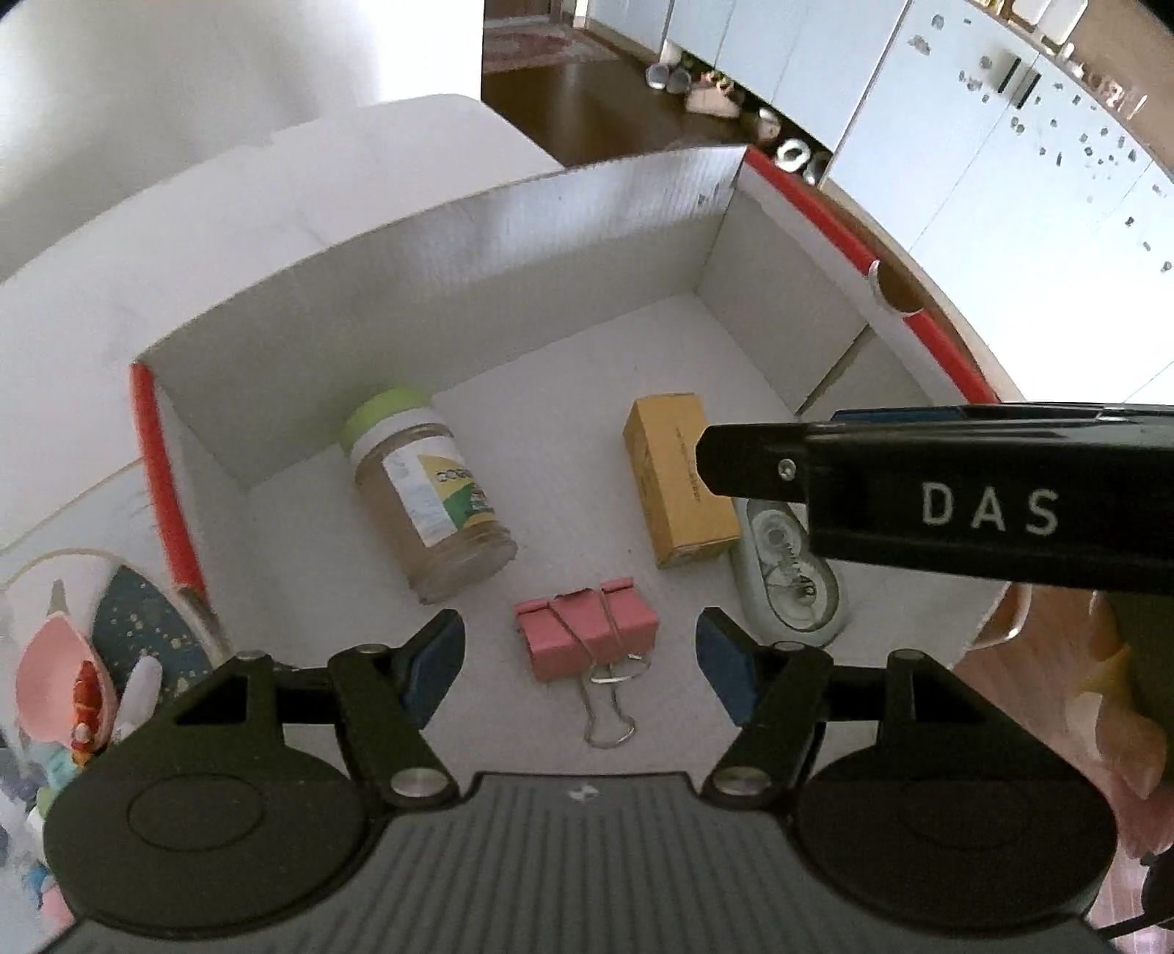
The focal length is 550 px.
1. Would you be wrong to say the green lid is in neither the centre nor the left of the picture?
yes
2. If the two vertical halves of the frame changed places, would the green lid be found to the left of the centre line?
no
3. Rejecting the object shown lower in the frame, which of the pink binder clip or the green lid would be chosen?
the green lid
